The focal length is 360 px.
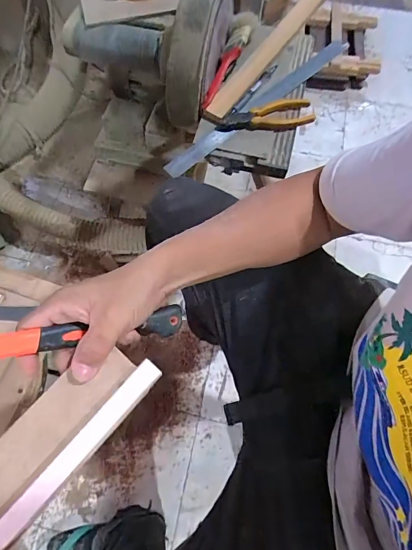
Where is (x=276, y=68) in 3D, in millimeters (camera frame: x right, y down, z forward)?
(122, -360, 610)

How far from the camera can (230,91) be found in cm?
57.3

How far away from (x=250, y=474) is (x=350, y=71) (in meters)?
1.310

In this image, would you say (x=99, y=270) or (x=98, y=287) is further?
(x=99, y=270)

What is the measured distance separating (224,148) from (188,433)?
0.675 metres

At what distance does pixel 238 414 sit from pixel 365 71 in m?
1.304

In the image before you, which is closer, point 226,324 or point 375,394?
point 375,394

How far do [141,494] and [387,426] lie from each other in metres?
0.720

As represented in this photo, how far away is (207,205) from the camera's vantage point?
1.636ft

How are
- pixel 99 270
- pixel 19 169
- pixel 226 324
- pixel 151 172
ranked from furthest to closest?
pixel 19 169 → pixel 99 270 → pixel 151 172 → pixel 226 324

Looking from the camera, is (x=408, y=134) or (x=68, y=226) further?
(x=68, y=226)

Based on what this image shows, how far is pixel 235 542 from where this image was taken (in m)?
0.384

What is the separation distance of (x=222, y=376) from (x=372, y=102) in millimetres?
1113

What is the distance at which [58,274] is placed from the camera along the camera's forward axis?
1.030 metres

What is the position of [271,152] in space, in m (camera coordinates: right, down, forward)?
(0.103, -0.194, 0.563)

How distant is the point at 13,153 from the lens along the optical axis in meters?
1.181

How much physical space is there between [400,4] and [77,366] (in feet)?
6.424

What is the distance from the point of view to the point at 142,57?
2.318ft

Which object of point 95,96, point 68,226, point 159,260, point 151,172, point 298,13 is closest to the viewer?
point 159,260

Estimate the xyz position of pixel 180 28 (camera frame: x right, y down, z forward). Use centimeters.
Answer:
(-3.8, -36.5, 51.2)

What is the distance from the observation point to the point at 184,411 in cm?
91.0

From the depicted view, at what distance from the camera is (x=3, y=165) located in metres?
1.177

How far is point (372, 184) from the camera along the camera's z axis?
339 mm
